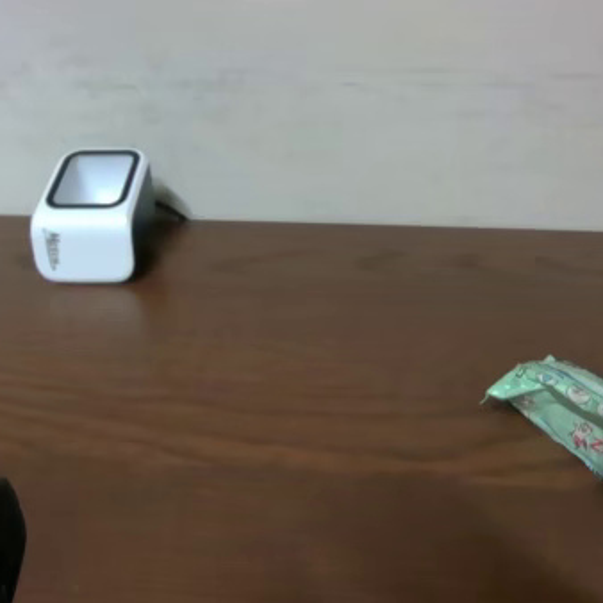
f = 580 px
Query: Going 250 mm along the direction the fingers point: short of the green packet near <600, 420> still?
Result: Nope
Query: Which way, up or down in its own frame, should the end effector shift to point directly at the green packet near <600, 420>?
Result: Down
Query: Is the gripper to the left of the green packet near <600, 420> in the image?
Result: Yep
